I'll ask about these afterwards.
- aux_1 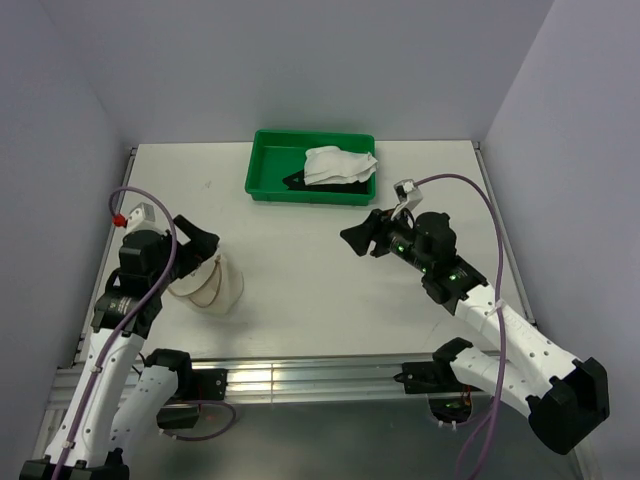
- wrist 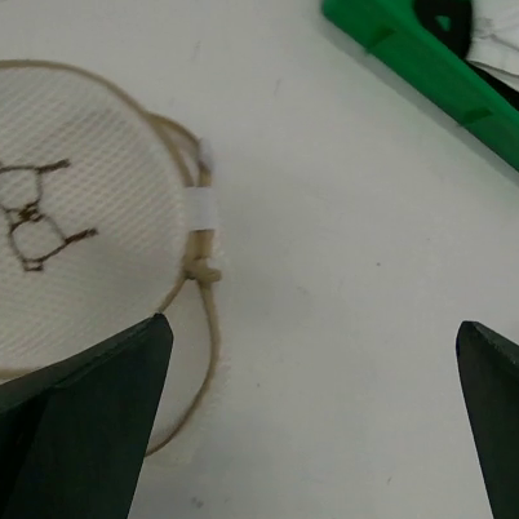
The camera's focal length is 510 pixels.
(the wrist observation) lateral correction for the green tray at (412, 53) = right
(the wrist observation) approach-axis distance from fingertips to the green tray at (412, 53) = 32 cm
